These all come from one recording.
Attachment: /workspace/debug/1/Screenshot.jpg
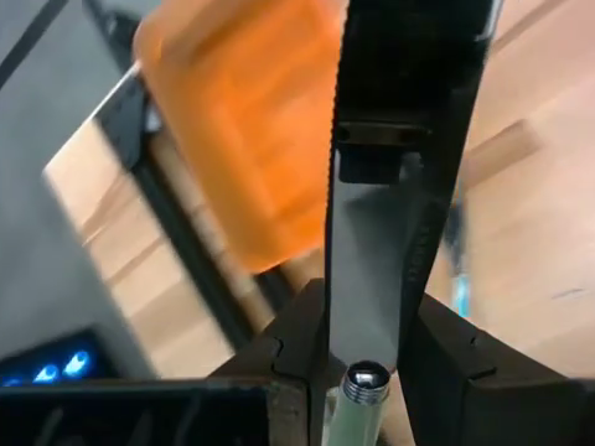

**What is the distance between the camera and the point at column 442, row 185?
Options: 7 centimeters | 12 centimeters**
7 centimeters

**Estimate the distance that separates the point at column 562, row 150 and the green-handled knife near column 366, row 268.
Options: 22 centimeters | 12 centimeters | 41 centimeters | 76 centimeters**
22 centimeters

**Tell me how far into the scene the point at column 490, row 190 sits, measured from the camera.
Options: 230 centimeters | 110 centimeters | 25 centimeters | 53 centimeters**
25 centimeters

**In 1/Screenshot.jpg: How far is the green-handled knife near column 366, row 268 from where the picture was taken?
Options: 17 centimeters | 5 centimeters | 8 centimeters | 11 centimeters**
8 centimeters

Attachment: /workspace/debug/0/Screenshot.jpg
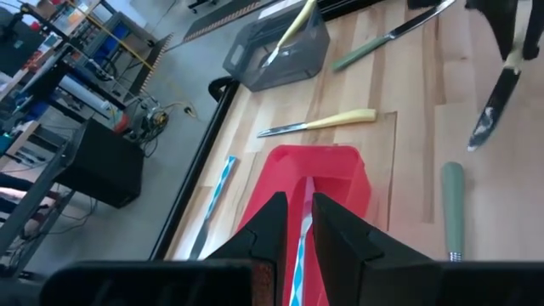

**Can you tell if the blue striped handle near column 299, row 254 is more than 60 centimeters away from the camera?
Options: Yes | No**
No

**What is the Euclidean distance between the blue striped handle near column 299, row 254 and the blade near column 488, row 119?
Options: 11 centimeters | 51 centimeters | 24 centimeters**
24 centimeters

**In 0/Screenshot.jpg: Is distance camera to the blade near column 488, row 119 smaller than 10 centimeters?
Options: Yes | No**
No

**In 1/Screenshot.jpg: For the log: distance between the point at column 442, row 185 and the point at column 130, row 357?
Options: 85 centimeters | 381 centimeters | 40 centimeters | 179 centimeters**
179 centimeters

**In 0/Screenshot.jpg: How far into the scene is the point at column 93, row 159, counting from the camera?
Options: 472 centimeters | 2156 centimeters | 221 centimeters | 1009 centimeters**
221 centimeters

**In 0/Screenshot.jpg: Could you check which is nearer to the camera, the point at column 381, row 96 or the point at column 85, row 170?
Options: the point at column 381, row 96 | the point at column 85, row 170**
the point at column 381, row 96

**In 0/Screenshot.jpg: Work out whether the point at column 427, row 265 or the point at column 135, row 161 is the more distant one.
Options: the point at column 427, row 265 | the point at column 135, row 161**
the point at column 135, row 161

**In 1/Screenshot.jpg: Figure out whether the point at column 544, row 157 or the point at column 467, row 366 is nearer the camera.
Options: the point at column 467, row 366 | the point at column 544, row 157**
the point at column 467, row 366

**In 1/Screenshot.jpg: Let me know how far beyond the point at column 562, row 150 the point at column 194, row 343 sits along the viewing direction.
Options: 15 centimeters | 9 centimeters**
15 centimeters

